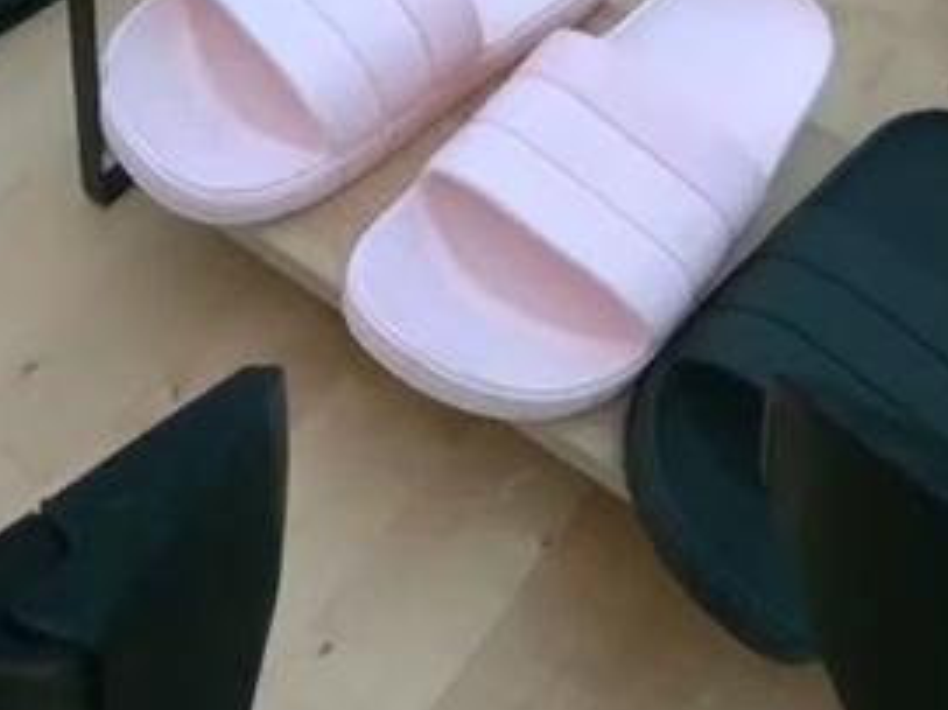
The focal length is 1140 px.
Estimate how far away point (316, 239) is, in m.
0.38
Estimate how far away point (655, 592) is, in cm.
38.9
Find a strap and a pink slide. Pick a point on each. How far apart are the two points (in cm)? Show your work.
Strap: pixel (487, 166), depth ≈ 37.3 cm
Pink slide: pixel (348, 8), depth ≈ 38.2 cm
Difference across the image ≈ 7.1 cm
Depth difference = 38.2 - 37.3 = 0.9 cm
Distance = sqrt(difference across the image^2 + depth difference^2) = sqrt(7.1^2 + 0.9^2) = 7.2 cm
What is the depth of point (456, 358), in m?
0.36
